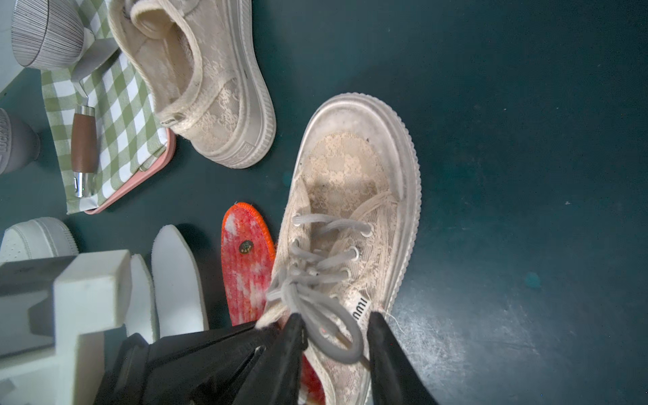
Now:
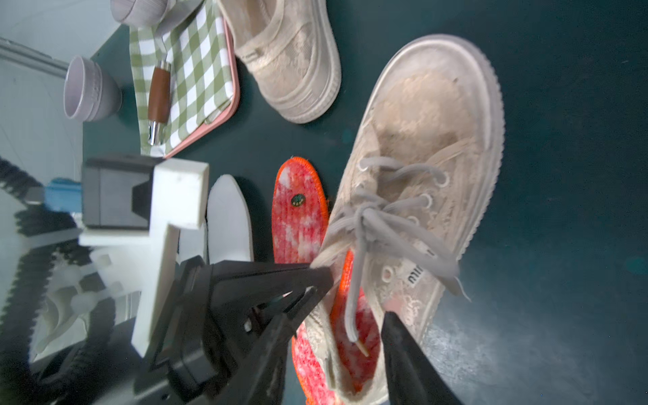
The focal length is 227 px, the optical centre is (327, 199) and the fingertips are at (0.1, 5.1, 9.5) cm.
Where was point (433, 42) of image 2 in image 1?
[346, 103]
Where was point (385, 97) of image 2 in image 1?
[310, 153]
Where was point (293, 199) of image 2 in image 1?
[241, 246]
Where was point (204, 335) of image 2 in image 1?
out of view
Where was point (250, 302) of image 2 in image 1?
[189, 387]
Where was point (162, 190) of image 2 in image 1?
[66, 303]
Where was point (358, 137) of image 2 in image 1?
[291, 191]
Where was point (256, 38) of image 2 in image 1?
[174, 103]
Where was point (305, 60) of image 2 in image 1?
[233, 115]
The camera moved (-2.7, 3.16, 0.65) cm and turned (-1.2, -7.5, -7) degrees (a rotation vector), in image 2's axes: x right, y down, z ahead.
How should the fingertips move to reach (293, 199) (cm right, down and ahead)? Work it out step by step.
Same point in image 1: (241, 246)
Lens distortion: small, but non-square pixels can throw off triangulation
Estimated depth ≈ 24.2 cm
Right of the camera = (x - centre x) · depth / focal length = (293 - 327) · 24.2 / 227 = -3.6 cm
Down from the camera = (y - centre y) · depth / focal length = (199 - 199) · 24.2 / 227 = 0.0 cm
From the fingertips = (right, down, depth) - fingertips = (-3.6, 0.0, 24.2) - (0.1, 5.1, 9.5) = (-3.7, -5.1, 14.7) cm
Between the fingers? no
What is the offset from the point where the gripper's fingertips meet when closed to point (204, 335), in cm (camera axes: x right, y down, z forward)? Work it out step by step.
Same point in image 1: out of view, so can't triangulate
Estimated depth ≈ 11.6 cm
Right of the camera ≈ -6.3 cm
Down from the camera ≈ 6.5 cm
From the fingertips = (right, down, depth) - fingertips = (-6.3, 6.5, 11.6) - (0.1, 5.1, 9.5) = (-6.4, 1.4, 2.1) cm
Between the fingers? no
